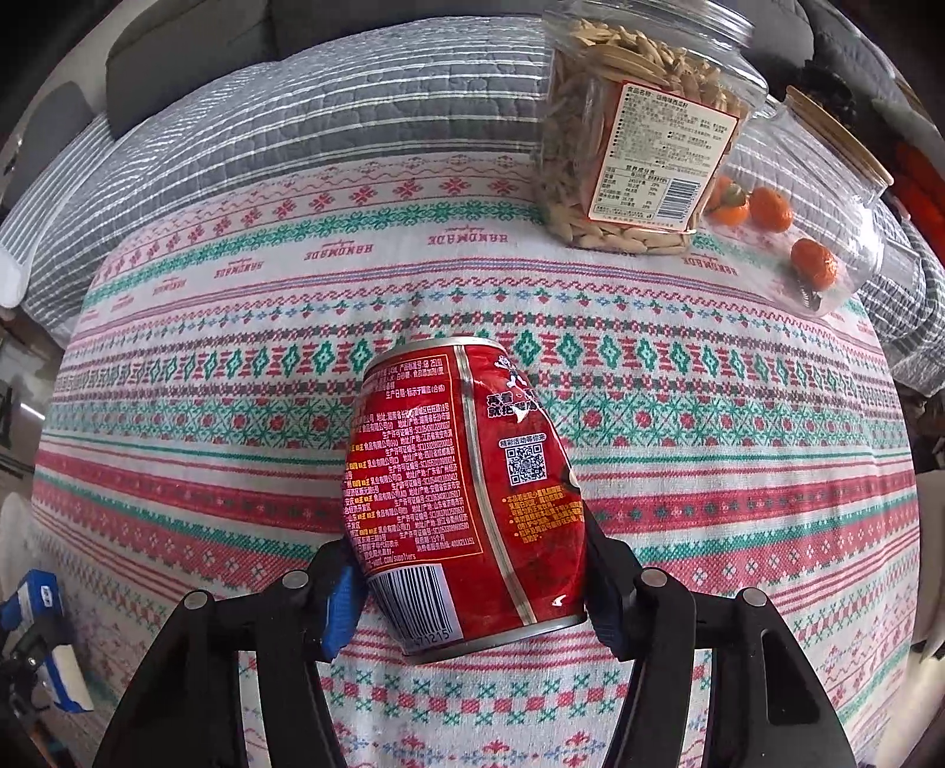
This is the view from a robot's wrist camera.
Input: The red can width?
Output: 6.1 cm
